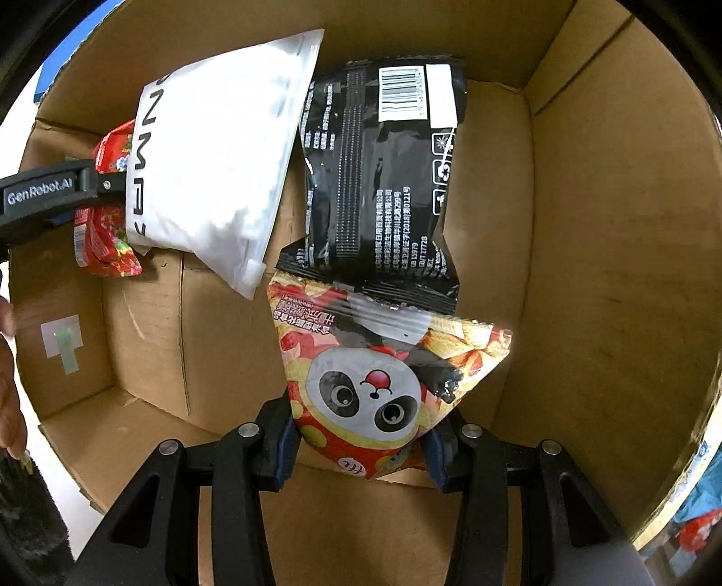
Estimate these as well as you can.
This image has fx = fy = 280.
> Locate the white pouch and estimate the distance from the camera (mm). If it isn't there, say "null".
<211, 157>, 94 mm
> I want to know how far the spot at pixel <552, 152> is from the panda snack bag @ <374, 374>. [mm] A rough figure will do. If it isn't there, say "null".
128 mm.
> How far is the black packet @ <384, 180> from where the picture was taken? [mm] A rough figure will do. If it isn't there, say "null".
98 mm.
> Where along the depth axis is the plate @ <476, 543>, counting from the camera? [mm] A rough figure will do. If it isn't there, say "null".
null
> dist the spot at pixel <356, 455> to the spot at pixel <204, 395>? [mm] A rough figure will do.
147 mm.
